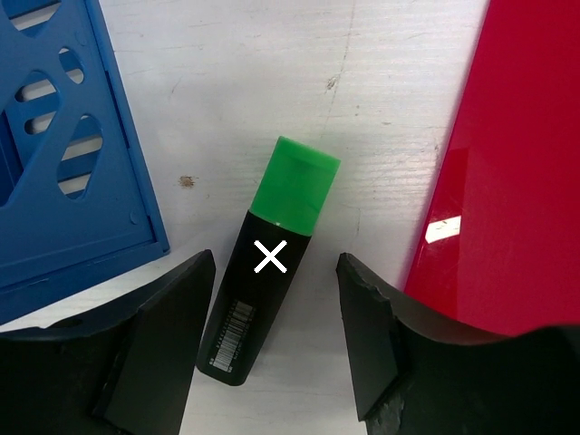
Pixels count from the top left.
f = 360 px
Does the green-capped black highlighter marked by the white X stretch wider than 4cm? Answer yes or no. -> No.
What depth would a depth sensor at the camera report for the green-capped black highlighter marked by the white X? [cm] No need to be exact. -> 14cm.
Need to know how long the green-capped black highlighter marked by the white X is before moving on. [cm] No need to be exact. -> 10cm.
